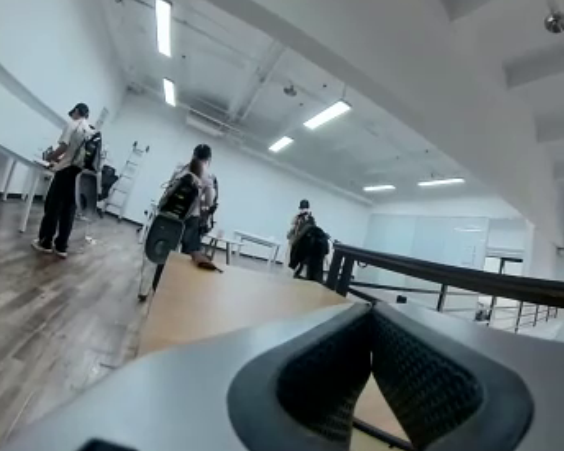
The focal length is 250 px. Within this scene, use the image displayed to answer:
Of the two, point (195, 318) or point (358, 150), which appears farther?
point (358, 150)

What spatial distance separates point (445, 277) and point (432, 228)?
5486 mm

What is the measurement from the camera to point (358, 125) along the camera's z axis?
4871 mm

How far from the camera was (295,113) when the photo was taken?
5.44 meters

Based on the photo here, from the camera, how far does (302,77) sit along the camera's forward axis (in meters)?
4.01

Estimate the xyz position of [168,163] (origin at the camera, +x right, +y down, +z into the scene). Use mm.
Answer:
(-2939, -1473, 6359)

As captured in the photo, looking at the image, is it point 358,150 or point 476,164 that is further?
point 358,150

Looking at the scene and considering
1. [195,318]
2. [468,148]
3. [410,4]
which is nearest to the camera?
[195,318]

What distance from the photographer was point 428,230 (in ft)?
17.88

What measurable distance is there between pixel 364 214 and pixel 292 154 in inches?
103.40

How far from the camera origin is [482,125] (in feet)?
6.99

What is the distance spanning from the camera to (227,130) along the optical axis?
21.129ft

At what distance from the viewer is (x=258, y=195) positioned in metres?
6.86

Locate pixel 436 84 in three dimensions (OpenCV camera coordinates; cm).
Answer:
(141.5, -137.0, 179.8)

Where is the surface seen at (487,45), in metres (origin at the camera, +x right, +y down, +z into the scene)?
(2.486, -2.353, 1.890)

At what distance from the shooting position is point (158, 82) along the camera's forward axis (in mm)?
5636

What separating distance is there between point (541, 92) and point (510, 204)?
1957 millimetres

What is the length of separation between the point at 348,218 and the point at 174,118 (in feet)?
17.31

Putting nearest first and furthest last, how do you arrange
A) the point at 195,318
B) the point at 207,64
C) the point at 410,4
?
the point at 195,318 → the point at 410,4 → the point at 207,64

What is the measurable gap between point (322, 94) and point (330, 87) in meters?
0.34

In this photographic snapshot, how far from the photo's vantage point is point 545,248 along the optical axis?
3.77m

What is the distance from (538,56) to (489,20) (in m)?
0.96

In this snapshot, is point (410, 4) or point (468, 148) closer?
point (410, 4)
